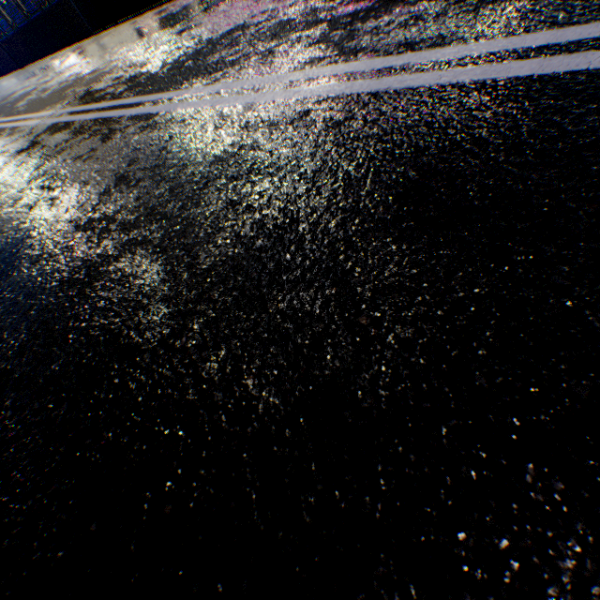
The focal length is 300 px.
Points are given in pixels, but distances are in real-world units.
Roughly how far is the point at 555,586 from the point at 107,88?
238 inches

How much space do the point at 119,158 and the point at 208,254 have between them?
172 centimetres

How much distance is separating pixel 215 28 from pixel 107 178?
3.59m

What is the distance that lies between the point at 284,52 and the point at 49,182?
2.25 meters

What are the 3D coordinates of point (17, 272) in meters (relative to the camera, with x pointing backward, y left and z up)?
(-1.72, 1.62, 0.16)

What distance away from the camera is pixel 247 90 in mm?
2215

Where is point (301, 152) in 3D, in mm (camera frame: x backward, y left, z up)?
(-1438, -7, 708)

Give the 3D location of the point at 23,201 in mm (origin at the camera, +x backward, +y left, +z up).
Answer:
(-2479, 2281, 817)

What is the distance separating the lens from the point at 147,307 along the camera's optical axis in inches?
45.1

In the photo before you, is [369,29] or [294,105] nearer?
[294,105]

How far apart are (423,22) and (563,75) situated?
116cm

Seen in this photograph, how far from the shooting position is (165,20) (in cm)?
709

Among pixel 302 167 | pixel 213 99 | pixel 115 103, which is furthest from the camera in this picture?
pixel 115 103

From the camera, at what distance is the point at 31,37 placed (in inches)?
610

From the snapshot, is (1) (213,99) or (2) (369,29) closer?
(2) (369,29)

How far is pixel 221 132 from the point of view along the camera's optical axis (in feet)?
6.27

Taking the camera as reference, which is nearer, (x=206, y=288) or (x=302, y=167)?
(x=206, y=288)

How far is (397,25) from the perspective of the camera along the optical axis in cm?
197

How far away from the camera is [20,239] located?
2004 mm

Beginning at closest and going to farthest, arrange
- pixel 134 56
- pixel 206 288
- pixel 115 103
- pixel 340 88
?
pixel 206 288
pixel 340 88
pixel 115 103
pixel 134 56

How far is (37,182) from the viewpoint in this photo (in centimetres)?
266

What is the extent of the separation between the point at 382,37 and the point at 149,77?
3194 millimetres

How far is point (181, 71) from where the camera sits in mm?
3322
